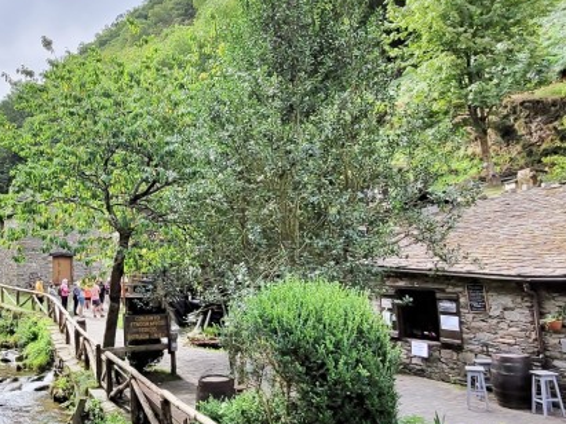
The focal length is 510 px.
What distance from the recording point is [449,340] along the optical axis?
12.4 meters

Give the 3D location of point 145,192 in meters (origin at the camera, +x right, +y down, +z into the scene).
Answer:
(-2.77, -0.39, 9.67)

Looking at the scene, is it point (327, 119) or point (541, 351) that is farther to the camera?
point (541, 351)

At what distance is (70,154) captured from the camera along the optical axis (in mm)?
8831

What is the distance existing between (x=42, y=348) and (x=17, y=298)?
8559 millimetres

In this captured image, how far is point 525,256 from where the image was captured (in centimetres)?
1164

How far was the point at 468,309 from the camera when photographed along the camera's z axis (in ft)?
39.7

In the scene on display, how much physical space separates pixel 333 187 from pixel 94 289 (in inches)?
559

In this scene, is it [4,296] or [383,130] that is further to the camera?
[4,296]

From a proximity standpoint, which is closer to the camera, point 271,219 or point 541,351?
point 271,219

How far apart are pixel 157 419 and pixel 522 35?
20248 millimetres

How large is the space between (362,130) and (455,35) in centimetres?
1591

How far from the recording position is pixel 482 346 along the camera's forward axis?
11.8 m

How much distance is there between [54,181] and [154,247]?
2.32m

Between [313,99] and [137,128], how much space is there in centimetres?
328

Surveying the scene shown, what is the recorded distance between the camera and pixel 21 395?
1077 cm

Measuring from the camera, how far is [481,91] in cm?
2033

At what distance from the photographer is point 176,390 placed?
30.6 feet

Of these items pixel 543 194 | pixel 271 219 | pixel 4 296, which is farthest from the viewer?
pixel 4 296

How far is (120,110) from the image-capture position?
9.36 meters

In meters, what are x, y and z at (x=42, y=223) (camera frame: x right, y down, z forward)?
(-4.68, 0.23, 9.02)

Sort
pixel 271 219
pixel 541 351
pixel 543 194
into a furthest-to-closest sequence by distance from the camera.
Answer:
pixel 543 194
pixel 541 351
pixel 271 219

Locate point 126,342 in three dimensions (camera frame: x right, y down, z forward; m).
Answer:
(-3.20, 2.60, 9.78)
